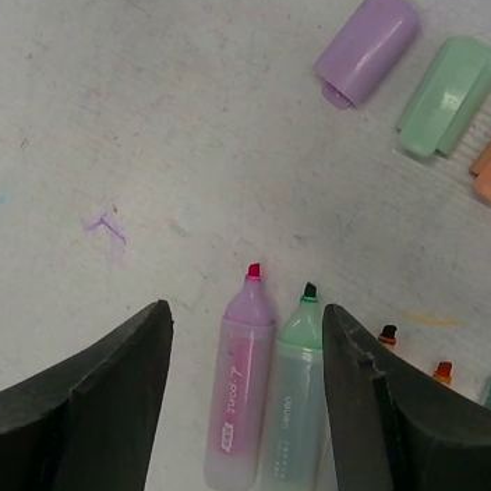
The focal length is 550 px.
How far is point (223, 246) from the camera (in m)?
0.249
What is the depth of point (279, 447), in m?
0.235
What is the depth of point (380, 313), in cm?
22.6
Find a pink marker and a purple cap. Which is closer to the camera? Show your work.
Pink marker: pixel (247, 324), depth ≈ 23.7 cm
Purple cap: pixel (361, 53), depth ≈ 20.6 cm
Compare the depths: 20.6 < 23.7
Closer to the camera: purple cap
